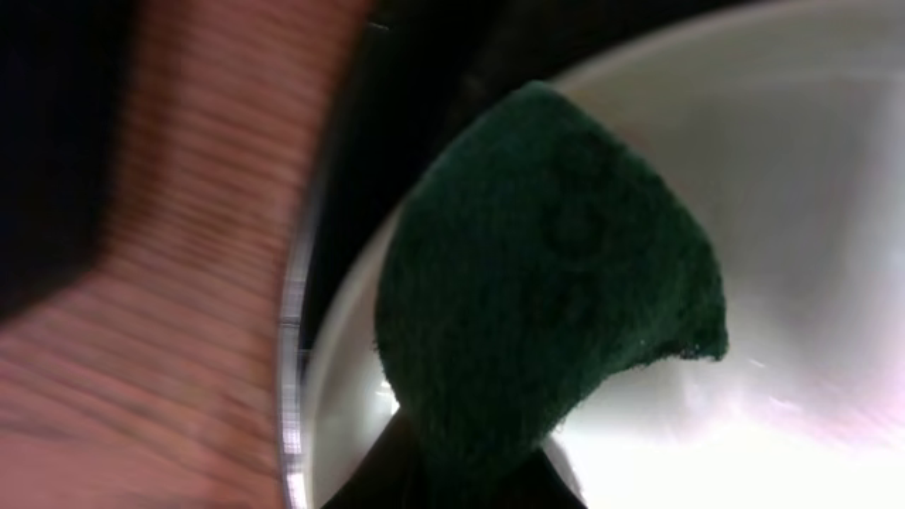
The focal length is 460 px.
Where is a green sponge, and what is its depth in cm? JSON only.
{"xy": [552, 287], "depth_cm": 6.8}
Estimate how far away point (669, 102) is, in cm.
8.6
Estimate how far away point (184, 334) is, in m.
0.116
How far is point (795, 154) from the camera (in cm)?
9.0
